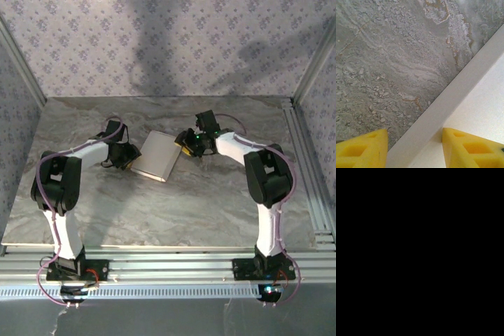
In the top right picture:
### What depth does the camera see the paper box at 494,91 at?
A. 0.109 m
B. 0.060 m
A.

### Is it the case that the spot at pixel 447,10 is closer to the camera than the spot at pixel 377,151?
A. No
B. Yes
A.

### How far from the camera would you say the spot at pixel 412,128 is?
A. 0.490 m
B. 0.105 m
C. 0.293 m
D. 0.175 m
B.

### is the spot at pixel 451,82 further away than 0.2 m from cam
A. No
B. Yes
A.

